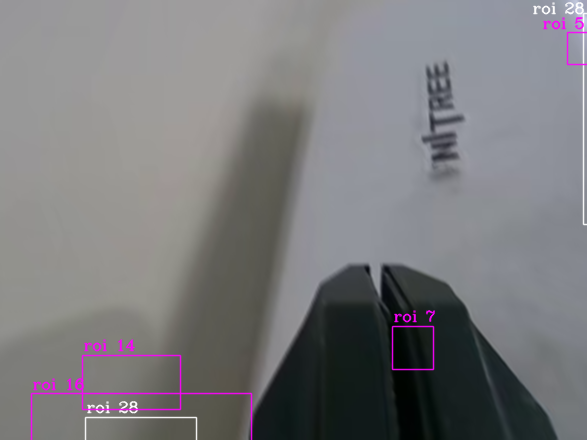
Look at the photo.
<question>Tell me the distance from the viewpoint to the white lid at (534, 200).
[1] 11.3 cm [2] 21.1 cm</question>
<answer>1</answer>
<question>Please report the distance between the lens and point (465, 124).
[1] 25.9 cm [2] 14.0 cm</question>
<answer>2</answer>
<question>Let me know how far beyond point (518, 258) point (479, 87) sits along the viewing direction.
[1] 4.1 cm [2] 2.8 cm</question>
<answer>1</answer>
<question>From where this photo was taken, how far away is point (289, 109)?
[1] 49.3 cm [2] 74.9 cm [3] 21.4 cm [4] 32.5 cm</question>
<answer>3</answer>
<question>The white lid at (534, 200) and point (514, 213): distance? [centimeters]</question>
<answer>0.5 cm</answer>
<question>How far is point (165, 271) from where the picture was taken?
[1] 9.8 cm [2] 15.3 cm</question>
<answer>2</answer>
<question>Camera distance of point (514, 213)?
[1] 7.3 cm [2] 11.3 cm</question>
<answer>2</answer>
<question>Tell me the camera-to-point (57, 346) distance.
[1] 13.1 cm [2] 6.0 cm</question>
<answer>1</answer>
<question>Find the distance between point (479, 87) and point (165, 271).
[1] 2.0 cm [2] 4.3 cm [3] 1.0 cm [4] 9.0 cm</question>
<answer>4</answer>
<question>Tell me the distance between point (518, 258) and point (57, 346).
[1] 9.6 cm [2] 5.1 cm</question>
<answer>1</answer>
